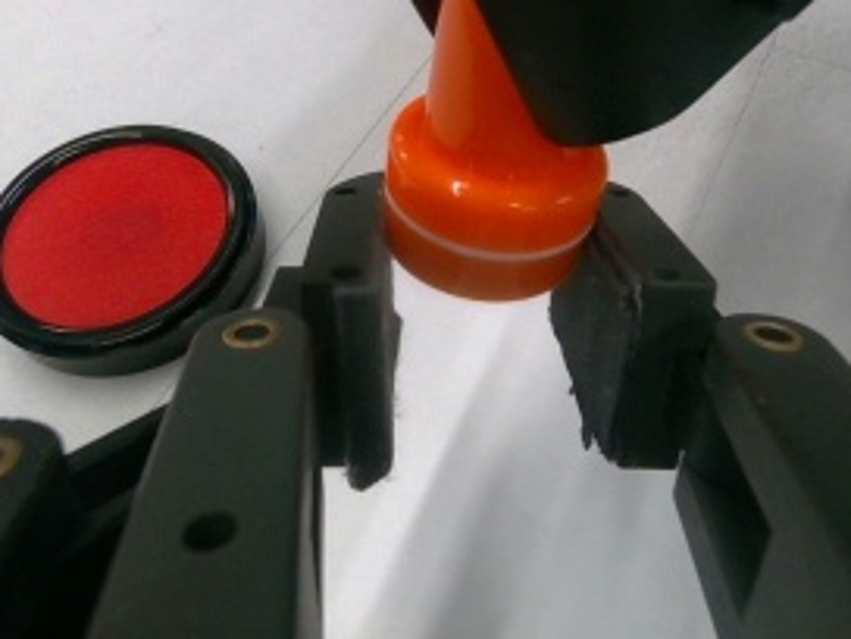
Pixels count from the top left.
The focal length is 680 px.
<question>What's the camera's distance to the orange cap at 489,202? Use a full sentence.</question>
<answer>Seen from the camera, the orange cap at 489,202 lies at a depth of 7.6cm.</answer>
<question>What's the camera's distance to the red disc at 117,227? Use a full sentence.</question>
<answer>Seen from the camera, the red disc at 117,227 lies at a depth of 16.7cm.</answer>
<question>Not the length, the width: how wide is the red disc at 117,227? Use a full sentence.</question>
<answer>The red disc at 117,227 is roughly 5.4cm across.</answer>
